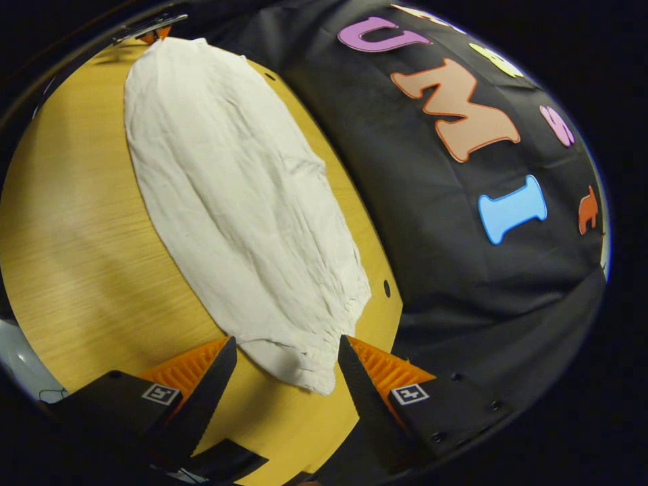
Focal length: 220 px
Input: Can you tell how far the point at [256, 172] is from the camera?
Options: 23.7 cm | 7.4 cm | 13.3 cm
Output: 23.7 cm
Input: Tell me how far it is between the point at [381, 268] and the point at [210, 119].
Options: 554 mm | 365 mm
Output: 554 mm
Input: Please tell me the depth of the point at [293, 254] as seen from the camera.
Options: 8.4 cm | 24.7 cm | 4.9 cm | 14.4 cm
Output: 24.7 cm
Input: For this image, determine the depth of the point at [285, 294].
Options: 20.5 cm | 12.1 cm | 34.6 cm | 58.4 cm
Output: 20.5 cm
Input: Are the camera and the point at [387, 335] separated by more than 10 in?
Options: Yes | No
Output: Yes
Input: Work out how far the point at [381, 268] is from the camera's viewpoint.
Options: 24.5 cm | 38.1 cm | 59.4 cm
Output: 59.4 cm
